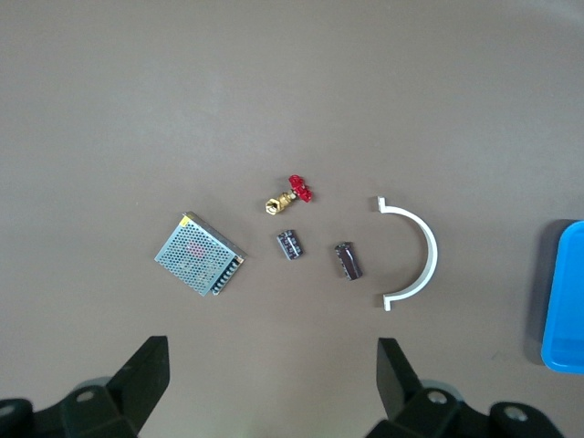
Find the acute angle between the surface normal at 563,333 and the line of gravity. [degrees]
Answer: about 1 deg
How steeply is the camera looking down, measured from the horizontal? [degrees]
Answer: about 81 deg
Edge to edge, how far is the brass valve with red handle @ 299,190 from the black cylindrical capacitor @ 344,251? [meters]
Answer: about 0.091 meters
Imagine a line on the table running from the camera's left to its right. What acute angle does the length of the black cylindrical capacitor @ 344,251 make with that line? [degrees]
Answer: about 67 deg
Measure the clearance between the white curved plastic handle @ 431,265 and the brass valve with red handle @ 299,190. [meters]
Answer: about 0.113 meters
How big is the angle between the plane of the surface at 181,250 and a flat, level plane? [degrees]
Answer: about 2 deg
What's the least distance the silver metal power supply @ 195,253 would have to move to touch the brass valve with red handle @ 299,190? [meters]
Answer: about 0.082 meters
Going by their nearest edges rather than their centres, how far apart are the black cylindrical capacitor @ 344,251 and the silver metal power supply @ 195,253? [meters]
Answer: about 0.154 meters
